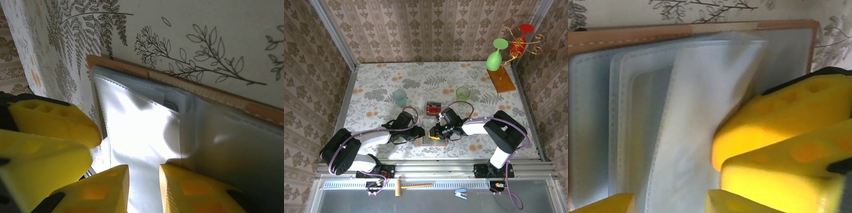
Prompt: Give me the range from the camera to the spot at column 692, row 141. Measure in cm. Format: JSON
Response: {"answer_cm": 12.8}

Prompt: How far are the spot at column 764, row 58 and the spot at column 659, row 203 from each other, in cm? Format: JSON
Response: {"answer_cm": 7.9}

Prompt: How far back is the spot at column 764, row 58 relative to the spot at column 644, row 176, as seen by the camera, in cm? Format: JSON
Response: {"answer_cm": 4.3}

